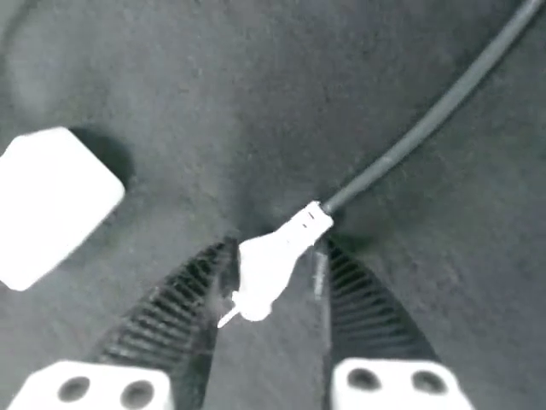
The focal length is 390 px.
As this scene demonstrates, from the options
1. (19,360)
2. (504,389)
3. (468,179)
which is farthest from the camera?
(19,360)

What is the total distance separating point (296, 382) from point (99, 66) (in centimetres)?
12.3

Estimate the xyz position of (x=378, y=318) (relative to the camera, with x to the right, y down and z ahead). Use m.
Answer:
(0.026, 0.028, 0.091)

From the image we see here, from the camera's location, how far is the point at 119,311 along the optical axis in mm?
141

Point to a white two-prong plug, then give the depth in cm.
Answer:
(271, 267), 11.6 cm

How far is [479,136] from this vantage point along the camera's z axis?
101 millimetres

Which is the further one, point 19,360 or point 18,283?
point 19,360

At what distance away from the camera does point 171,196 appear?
0.120 m

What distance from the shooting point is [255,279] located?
119 mm

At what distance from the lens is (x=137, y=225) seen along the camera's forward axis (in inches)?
4.96

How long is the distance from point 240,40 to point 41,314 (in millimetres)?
124

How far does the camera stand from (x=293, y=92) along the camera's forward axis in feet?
0.339

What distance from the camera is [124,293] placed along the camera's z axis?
137mm

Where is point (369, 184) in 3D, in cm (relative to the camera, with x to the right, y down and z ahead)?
(2.9, -0.4, 11.0)

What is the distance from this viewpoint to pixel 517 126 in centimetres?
9.9

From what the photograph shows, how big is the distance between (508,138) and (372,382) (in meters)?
0.070

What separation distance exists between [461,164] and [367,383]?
6.2 centimetres

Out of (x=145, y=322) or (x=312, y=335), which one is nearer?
(x=145, y=322)
